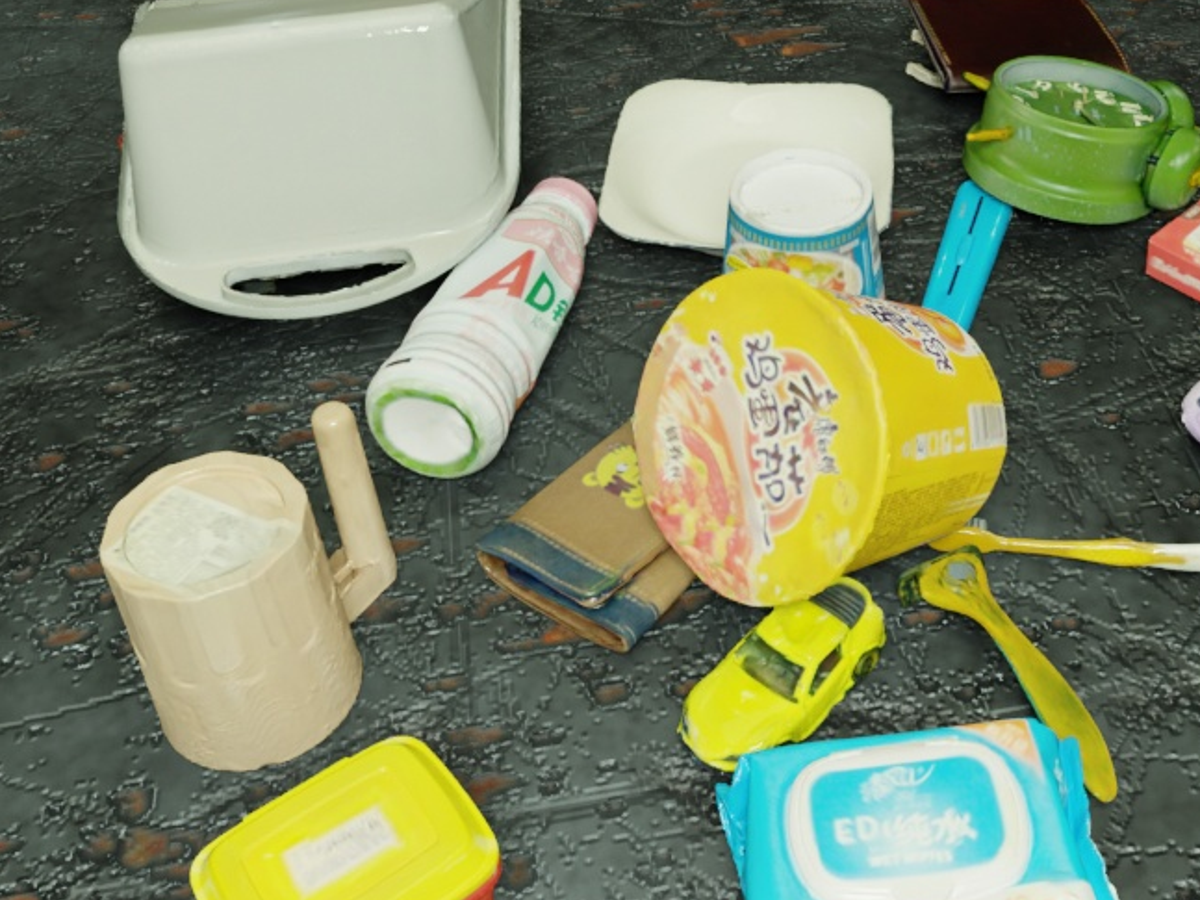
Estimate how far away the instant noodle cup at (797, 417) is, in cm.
73.6
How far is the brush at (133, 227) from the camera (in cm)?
94.7
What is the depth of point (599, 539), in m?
0.76
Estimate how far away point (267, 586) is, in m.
0.66
